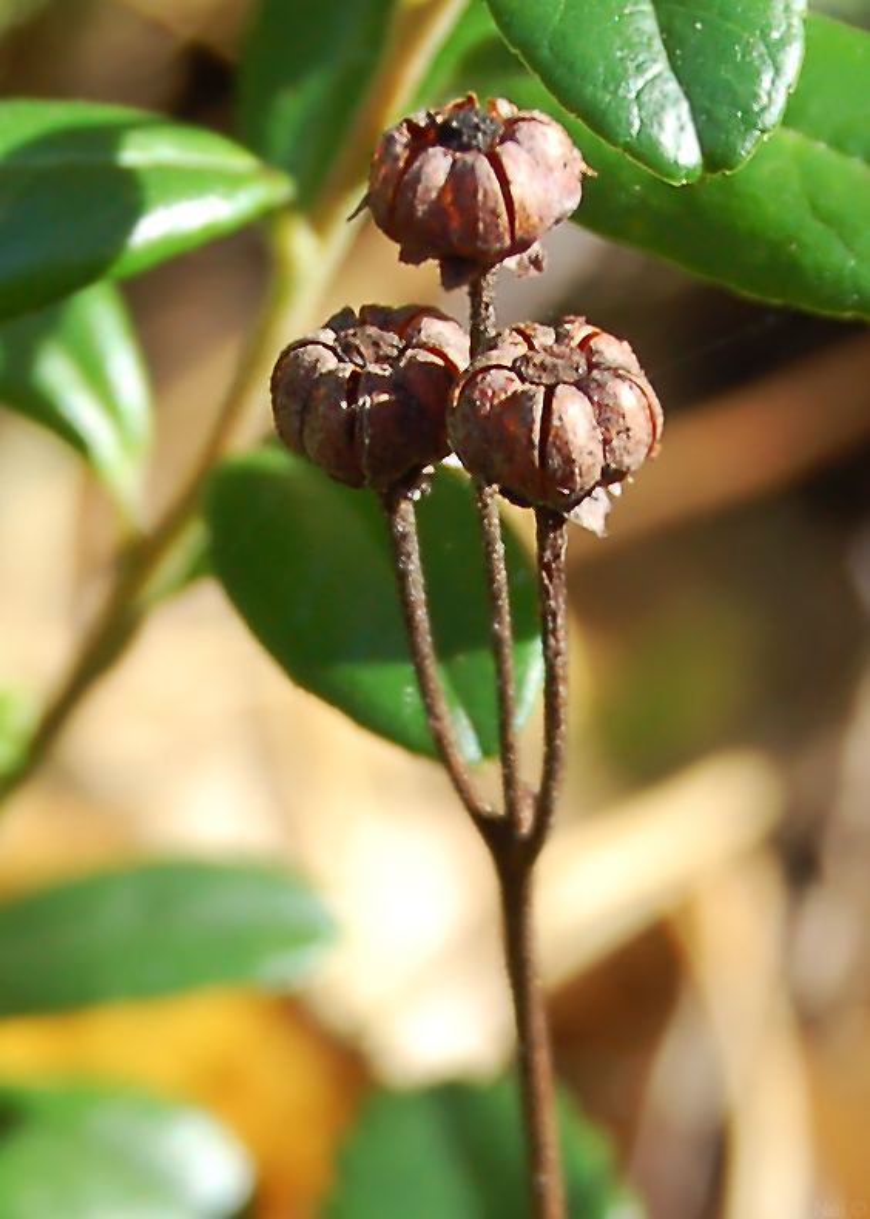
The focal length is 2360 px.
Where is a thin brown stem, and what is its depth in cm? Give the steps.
Position in the image: (497, 580)
Edge pixels: (478, 280), (515, 826)
Apparent span = √((515 - 478)² + (826 - 280)²) = 547 px
True span ≈ 1.6 cm
Distance = focal length · true span / apparent span = 2360 · 1.6 / 547 = 6.9 cm
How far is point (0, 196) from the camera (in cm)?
7.7
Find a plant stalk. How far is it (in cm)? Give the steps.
Position in the image: (424, 647)
Edge pixels: (391, 493), (483, 832)
Apparent span = √((483 - 391)² + (832 - 493)²) = 351 px
True span ≈ 1.0 cm
Distance = focal length · true span / apparent span = 2360 · 1.0 / 351 = 6.7 cm
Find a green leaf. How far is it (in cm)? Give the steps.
Position in the image: (352, 596)
Edge pixels: (213, 488), (531, 707)
Apparent span = √((531 - 213)² + (707 - 488)²) = 386 px
True span ≈ 1.3 cm
Distance = focal length · true span / apparent span = 2360 · 1.3 / 386 = 7.9 cm
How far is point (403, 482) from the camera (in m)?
0.067
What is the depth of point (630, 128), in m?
0.065
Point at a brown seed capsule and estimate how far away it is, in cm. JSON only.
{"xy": [474, 185], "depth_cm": 6.4}
